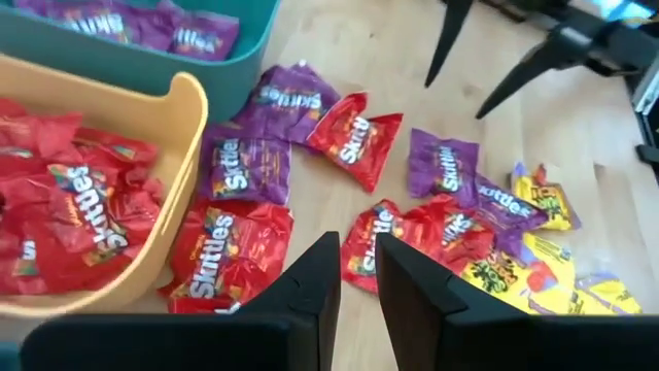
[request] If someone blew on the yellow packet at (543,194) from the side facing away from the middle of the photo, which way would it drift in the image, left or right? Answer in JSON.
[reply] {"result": "left"}
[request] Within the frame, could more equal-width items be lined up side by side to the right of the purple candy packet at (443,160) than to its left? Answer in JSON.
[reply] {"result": "no"}
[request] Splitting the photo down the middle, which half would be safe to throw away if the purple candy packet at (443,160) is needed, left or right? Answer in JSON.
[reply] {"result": "left"}
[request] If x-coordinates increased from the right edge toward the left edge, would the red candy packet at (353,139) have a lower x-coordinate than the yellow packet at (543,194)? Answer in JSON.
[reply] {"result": "no"}
